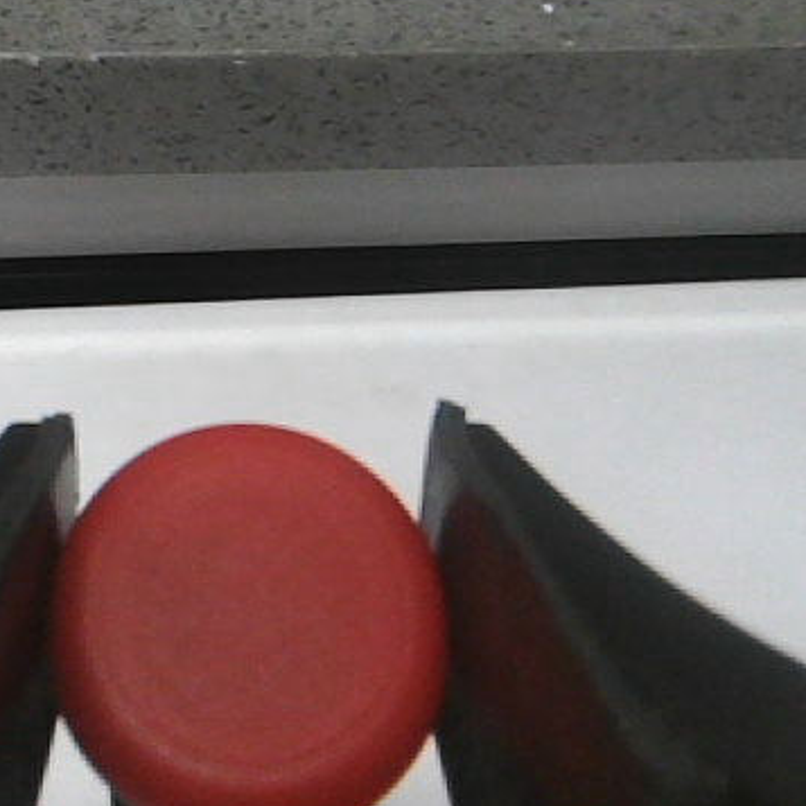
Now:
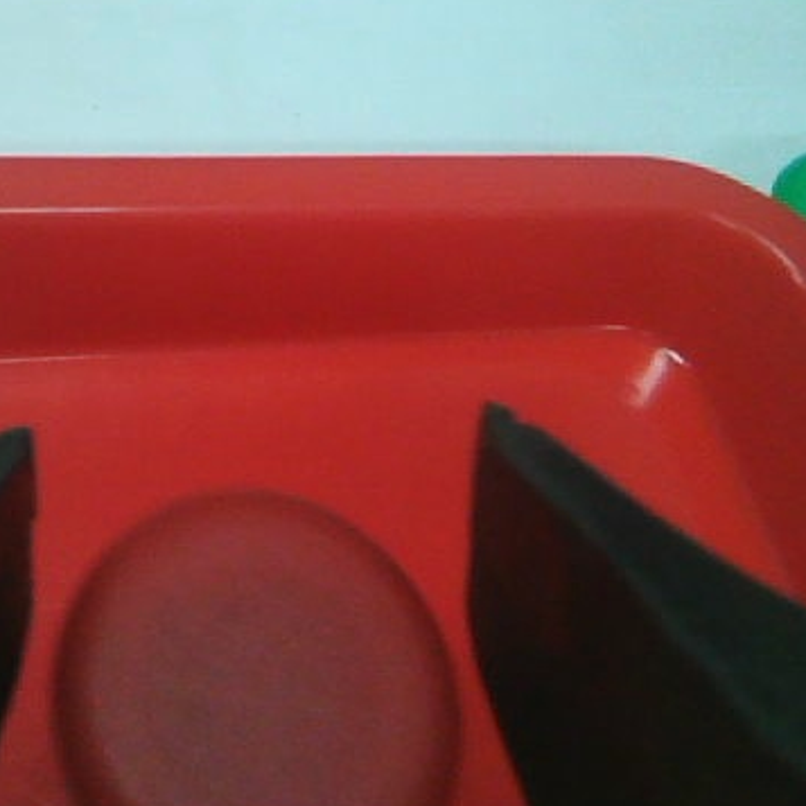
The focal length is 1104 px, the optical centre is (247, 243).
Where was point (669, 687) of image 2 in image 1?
on the gripper
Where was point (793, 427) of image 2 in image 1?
out of view
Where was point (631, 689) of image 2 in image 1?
on the gripper
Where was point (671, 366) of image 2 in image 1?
out of view
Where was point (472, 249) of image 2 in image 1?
out of view
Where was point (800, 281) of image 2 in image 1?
out of view
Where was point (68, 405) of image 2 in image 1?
out of view
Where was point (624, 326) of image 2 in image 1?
out of view
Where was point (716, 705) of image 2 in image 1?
on the gripper
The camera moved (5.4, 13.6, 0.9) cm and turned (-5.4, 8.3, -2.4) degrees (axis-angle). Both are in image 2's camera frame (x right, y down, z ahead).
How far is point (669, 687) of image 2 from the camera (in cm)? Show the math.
Match in image 1: it moves with the camera, so can't triangulate
Depth by eye ≈ 7.7 cm
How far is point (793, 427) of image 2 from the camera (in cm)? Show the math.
Match in image 1: out of view, so can't triangulate
Depth by eye ≈ 20.8 cm
